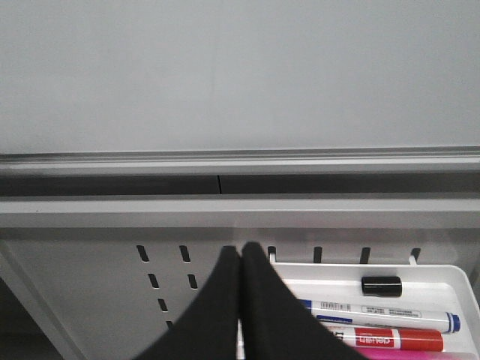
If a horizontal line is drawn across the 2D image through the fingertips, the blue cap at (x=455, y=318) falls below it.
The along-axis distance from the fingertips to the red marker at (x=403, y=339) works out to 11.2 centimeters.
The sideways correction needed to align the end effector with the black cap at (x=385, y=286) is 12.1 centimeters to the right.
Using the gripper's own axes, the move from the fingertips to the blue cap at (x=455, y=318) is 16.6 centimeters to the right, 13.6 centimeters down and 12.8 centimeters forward.
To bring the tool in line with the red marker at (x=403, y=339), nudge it right.
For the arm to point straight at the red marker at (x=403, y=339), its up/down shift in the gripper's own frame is 14.0 centimeters down.
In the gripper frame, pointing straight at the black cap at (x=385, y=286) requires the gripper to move down.
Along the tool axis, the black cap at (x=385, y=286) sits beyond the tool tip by 15.5 centimeters.
